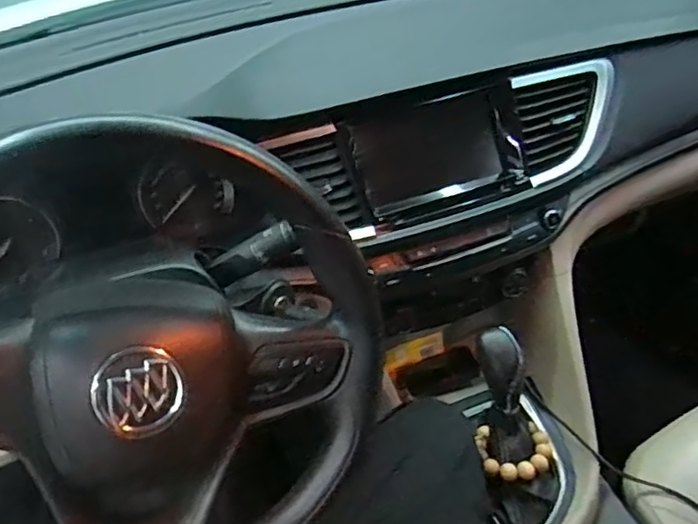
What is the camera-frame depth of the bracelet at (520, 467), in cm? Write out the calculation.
Opposite edges: (477, 450), (553, 450)
Actual size across the line of sight ~ 8.9 cm
Apparent size = 553 - 477 = 76 px
Focal length ~ 620 px
Distance from the camera = focal length * actual size / apparent size = 620 * 8.9 / 76 = 72.6 cm
